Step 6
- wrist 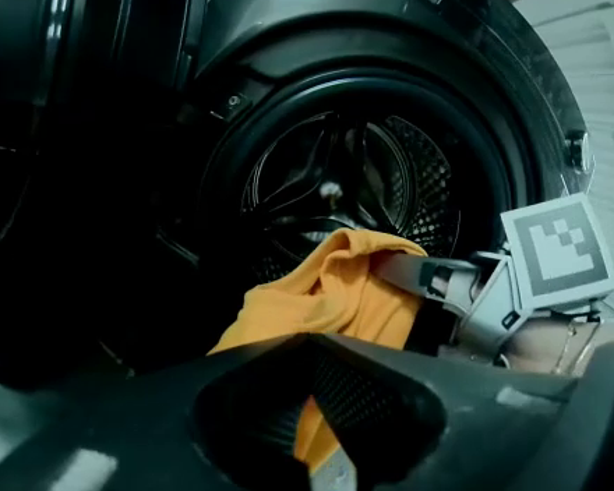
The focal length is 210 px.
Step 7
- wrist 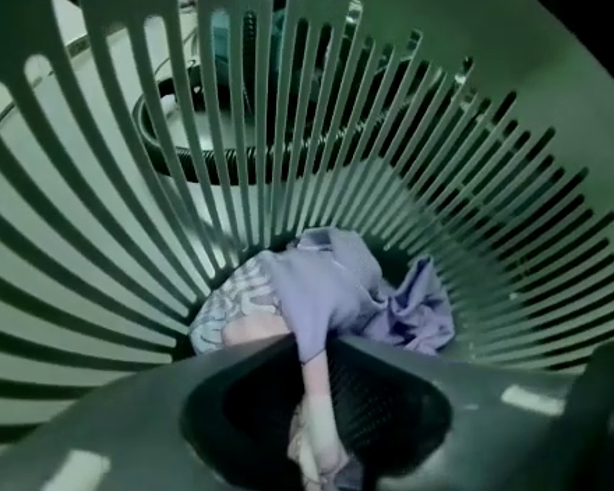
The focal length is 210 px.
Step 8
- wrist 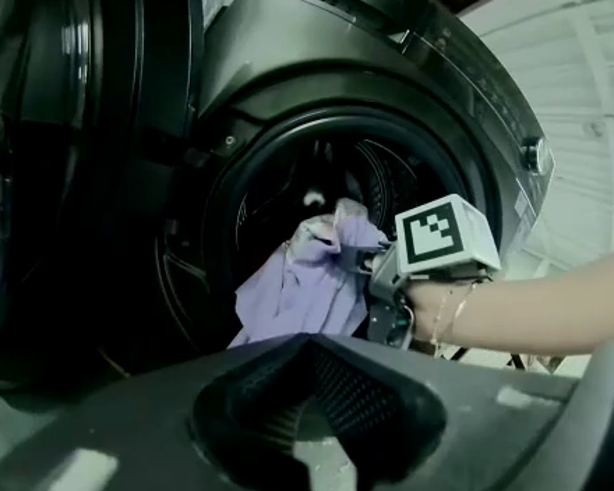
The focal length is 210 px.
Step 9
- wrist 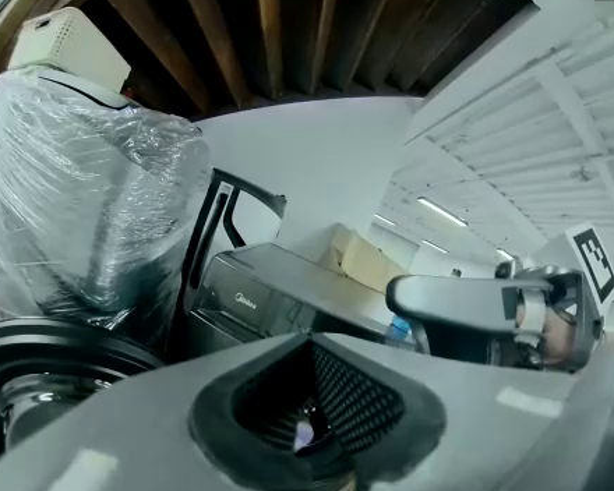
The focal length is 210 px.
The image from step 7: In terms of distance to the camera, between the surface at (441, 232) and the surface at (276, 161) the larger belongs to the surface at (441, 232).
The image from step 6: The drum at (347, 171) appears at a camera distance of 61.1 cm.
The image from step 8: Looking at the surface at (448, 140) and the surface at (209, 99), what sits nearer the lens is the surface at (209, 99).
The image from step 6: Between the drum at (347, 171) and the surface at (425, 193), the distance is 23.4 cm.
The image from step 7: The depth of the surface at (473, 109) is 10.5 cm.
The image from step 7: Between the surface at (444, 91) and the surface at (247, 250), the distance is 19.7 cm.
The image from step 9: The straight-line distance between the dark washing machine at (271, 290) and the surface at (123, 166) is 34.0 cm.
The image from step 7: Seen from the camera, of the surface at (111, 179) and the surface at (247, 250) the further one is the surface at (247, 250).
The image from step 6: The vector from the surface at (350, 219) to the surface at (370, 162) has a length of 18.6 cm.
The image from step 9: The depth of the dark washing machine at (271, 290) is 39.0 cm.
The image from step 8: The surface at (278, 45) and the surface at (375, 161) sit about 54.0 cm from each other.
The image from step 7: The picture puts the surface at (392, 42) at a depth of 8.5 cm.
